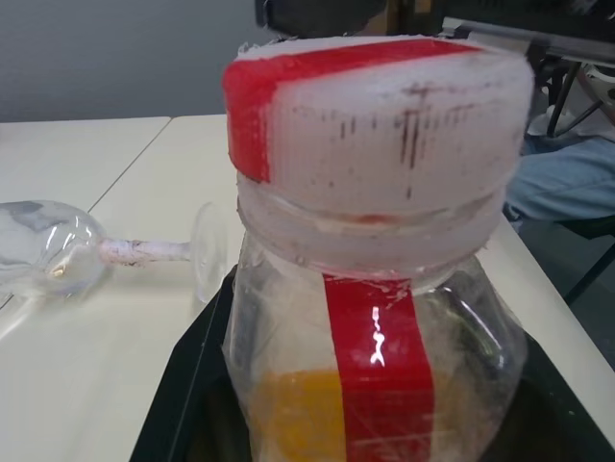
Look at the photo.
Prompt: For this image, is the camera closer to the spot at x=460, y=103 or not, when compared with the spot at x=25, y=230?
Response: yes

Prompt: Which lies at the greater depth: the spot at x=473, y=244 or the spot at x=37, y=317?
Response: spot at x=37, y=317

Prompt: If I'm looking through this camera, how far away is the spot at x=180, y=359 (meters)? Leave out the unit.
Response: 0.065

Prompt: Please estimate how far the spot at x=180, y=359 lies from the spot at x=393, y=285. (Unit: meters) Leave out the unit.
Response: 0.038

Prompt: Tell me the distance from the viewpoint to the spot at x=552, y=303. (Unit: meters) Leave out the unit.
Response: 0.253

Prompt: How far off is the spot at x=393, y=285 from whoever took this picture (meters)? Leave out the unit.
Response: 0.062

